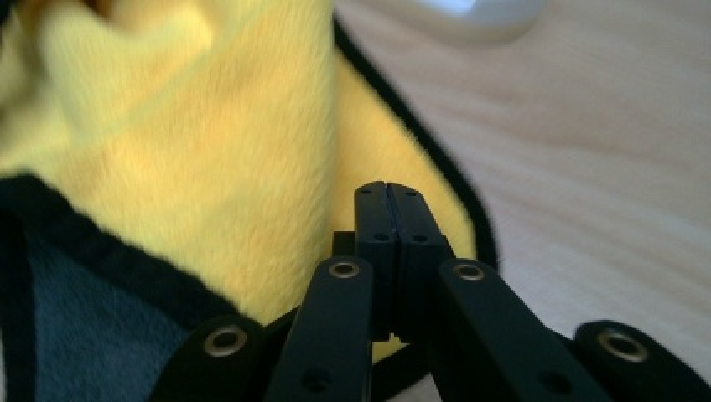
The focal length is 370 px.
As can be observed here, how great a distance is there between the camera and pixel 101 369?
3.46 inches

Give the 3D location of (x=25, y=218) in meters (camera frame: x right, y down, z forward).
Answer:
(-0.097, 0.005, 0.106)

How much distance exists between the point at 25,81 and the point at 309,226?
143 mm

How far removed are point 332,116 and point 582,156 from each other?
98mm

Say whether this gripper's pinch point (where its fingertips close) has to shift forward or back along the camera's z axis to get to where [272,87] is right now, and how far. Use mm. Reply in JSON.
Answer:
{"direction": "forward", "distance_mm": 28}

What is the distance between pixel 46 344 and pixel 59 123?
86 millimetres

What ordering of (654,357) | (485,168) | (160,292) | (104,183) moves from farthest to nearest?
(485,168), (104,183), (160,292), (654,357)

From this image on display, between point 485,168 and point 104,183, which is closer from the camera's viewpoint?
point 104,183

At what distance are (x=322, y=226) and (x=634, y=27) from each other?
0.190 metres

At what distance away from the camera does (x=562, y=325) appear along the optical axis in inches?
4.35

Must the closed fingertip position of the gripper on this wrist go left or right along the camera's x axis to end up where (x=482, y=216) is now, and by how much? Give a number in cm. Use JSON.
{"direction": "right", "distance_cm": 3.5}

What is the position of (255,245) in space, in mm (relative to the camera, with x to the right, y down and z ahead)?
(-27, 12, 99)

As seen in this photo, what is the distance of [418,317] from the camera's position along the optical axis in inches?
3.11

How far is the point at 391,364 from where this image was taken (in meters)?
0.087

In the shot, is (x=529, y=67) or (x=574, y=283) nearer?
(x=574, y=283)

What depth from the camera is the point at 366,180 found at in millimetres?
123

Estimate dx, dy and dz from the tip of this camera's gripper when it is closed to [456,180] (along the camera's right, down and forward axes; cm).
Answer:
(2.8, -1.4, 1.8)

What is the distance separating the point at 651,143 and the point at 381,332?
0.460ft

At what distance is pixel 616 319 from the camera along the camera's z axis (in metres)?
0.112

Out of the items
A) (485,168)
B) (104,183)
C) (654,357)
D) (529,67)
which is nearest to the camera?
(654,357)

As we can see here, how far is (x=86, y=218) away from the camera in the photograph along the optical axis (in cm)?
10.8

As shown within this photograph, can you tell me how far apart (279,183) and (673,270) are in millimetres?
131

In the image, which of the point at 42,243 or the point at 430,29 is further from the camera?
the point at 430,29

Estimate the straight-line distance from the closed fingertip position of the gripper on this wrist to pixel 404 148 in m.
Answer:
0.034

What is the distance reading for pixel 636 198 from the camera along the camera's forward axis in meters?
0.132

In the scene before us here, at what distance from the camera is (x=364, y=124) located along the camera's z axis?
14.0cm

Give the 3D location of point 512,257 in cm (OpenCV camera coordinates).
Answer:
(5.2, 1.9, 12.1)
